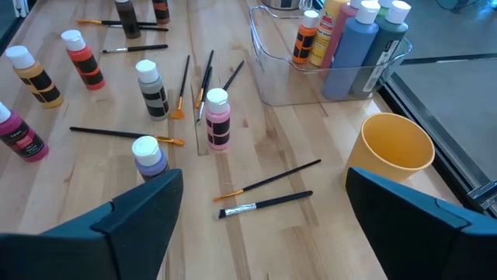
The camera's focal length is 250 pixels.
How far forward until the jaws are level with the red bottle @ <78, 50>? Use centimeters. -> Around 32.4 centimeters forward.
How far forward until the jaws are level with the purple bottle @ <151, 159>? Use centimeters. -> Around 14.6 centimeters forward.
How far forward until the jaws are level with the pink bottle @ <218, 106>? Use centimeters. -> Around 21.5 centimeters forward.
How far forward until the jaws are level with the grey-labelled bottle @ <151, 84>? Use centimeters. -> Around 26.8 centimeters forward.
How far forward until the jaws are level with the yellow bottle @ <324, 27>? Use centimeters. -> Around 40.5 centimeters forward.
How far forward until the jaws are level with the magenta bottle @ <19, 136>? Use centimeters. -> Around 20.5 centimeters forward.
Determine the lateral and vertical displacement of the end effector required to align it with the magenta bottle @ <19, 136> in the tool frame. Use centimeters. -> It's 30.3 centimeters left and 5.5 centimeters down.
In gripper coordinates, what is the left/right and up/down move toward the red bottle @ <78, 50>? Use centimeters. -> Move the gripper 27.8 centimeters left and 4.7 centimeters up.
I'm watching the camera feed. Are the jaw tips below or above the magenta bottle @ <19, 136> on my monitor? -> The jaw tips appear below the magenta bottle @ <19, 136> in the photo.
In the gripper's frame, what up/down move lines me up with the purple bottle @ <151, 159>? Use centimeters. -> Move 6.0 centimeters down.
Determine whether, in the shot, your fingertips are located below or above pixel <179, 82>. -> The fingertips appear below pixel <179, 82> in the shot.
